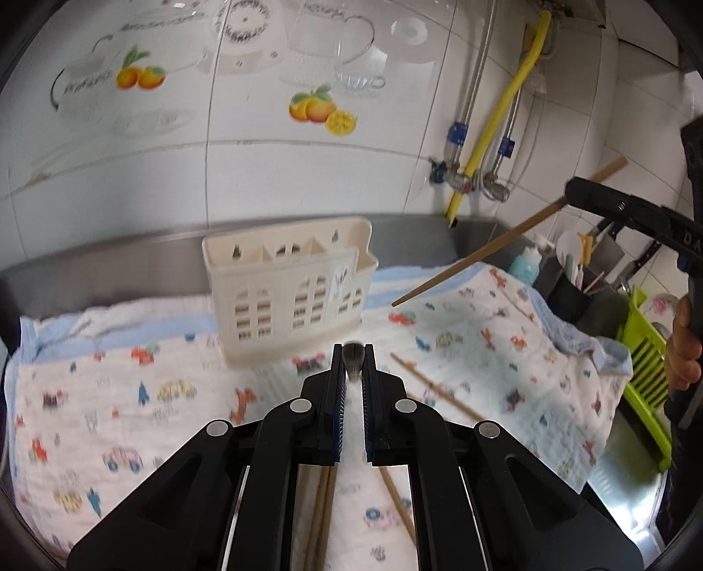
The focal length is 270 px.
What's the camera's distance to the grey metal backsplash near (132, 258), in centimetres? approx. 26.0 cm
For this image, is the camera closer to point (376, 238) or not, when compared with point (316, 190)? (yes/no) no
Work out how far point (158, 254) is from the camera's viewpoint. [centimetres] approx. 27.8 cm
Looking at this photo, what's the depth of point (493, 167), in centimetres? approx. 46.7 cm
